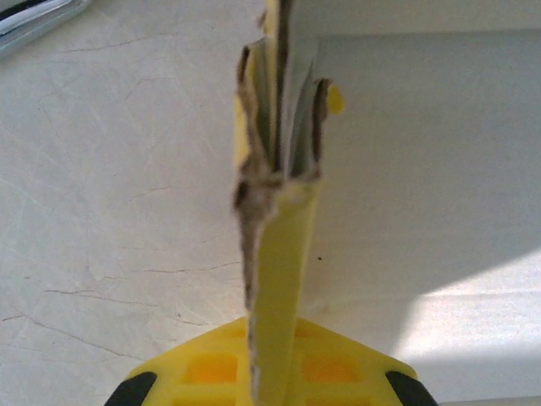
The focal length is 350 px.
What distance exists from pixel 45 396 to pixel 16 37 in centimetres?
15.0

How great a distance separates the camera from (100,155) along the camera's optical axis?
0.443ft

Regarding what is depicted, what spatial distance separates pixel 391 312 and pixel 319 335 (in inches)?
2.90

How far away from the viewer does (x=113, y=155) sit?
0.443ft

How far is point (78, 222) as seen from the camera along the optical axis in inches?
5.50

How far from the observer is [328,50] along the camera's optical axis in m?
0.126

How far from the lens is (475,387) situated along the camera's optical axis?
5.63 inches

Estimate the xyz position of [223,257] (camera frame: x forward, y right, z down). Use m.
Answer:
(0.139, -0.019, 0.022)

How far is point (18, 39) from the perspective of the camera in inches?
4.90

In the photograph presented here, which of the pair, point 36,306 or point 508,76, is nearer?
point 508,76

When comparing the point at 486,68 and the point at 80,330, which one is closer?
the point at 486,68

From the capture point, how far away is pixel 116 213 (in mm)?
138

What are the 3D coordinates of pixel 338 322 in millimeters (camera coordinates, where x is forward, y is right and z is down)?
(141, 28, 49)

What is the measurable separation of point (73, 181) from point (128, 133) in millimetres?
31

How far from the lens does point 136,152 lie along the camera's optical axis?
5.29 inches

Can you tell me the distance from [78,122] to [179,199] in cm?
4.9

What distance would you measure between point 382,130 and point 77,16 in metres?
0.121

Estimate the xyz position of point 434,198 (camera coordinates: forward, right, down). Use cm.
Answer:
(13.2, 6.3, -0.2)

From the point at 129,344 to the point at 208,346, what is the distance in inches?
3.66

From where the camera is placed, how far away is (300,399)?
5.7 centimetres
